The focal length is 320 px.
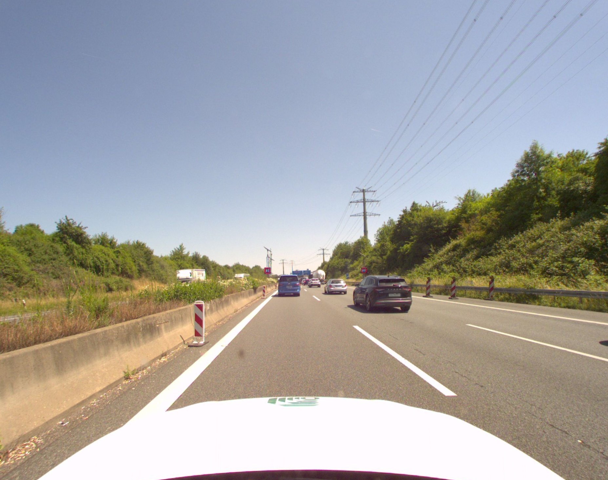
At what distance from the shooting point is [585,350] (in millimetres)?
6273

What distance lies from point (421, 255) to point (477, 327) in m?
41.6

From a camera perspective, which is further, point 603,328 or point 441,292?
point 441,292

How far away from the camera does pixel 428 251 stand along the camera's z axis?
156 ft

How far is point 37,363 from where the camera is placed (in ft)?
10.5

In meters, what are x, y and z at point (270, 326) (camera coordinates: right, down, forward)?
(-1.08, 2.73, 9.87)

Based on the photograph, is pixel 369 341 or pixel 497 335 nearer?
pixel 369 341

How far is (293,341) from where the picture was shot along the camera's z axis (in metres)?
7.35

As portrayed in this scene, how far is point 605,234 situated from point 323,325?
18.6 meters

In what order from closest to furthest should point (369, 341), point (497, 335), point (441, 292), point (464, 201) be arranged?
point (369, 341) → point (497, 335) → point (441, 292) → point (464, 201)

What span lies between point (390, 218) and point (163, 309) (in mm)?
77232

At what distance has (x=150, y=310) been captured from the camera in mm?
6248

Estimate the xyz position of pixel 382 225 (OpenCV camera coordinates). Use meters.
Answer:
(19.38, -3.20, 80.90)

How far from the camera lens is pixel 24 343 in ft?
11.1

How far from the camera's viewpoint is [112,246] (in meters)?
52.0

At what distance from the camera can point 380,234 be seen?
81.0 m

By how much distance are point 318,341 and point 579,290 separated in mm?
13985

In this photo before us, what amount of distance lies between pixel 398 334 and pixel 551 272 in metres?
17.2

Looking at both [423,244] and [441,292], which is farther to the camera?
[423,244]

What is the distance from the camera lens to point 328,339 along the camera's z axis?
765cm

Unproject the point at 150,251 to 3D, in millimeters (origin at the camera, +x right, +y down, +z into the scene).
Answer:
(-31066, 2290, 62718)

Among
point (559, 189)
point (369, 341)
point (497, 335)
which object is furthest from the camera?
point (559, 189)

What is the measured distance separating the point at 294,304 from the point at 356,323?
26.6ft
